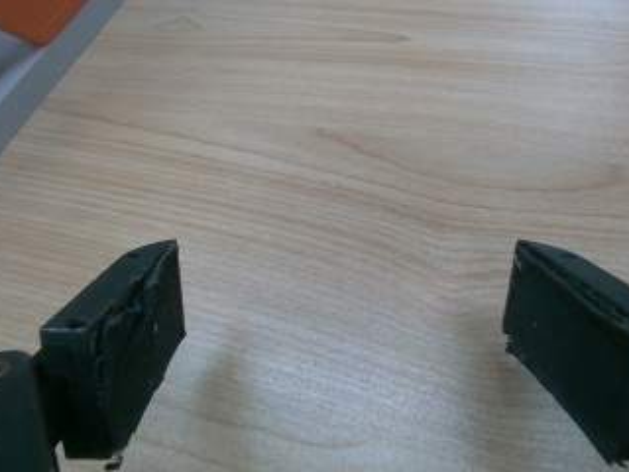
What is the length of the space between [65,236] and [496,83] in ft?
0.53

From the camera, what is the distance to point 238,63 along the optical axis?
0.18 meters

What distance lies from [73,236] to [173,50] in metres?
0.10

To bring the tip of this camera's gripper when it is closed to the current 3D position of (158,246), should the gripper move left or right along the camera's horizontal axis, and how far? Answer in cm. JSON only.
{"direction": "left", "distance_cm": 3.9}

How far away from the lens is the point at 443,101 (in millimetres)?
158

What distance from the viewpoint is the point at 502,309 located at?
116 mm

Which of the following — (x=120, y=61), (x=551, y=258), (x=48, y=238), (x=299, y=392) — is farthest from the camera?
(x=120, y=61)

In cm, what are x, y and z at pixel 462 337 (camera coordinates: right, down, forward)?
(3.9, 2.7, 11.3)

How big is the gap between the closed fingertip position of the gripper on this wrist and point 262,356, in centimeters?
3.3

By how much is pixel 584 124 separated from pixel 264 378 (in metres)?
0.14

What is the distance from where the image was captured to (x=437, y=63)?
168 millimetres

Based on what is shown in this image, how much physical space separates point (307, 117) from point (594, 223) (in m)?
0.10

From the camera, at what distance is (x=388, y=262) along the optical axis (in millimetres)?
125

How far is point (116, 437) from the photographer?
64mm

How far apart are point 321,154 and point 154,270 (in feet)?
0.28

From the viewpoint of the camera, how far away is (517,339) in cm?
8.7

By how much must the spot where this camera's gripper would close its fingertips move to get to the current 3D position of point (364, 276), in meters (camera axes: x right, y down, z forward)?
(0.007, 0.005, 0.011)

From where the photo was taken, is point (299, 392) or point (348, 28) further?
point (348, 28)

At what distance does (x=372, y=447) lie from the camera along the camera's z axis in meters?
0.10

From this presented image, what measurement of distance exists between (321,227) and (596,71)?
12.2 centimetres

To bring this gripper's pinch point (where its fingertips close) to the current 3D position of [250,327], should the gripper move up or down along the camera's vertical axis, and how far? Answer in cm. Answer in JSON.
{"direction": "down", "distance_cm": 1.9}

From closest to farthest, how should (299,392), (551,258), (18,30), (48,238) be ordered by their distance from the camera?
(551,258), (299,392), (48,238), (18,30)

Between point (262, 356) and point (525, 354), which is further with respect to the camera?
point (262, 356)

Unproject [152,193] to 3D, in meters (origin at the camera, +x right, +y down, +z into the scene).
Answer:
(-0.055, -0.014, 0.144)

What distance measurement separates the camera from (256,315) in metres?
0.12

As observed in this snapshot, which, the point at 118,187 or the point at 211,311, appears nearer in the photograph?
the point at 211,311

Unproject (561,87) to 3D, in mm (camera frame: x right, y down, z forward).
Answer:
(91, -55, 157)
